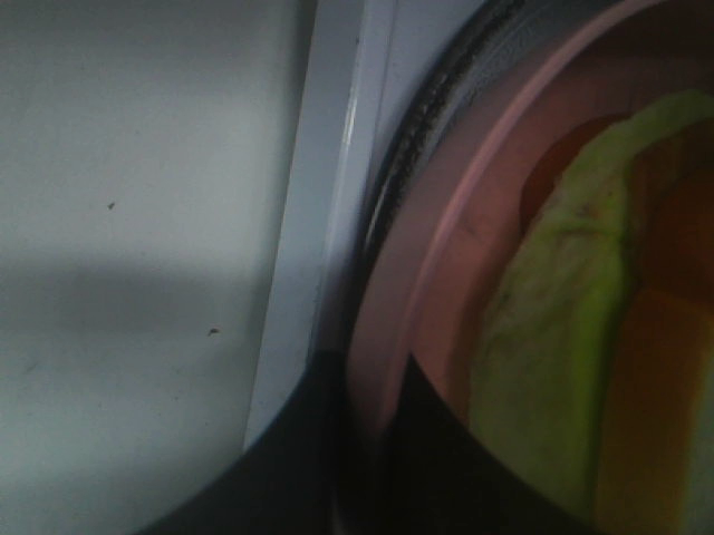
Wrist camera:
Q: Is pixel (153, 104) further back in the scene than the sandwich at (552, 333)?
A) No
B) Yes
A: B)
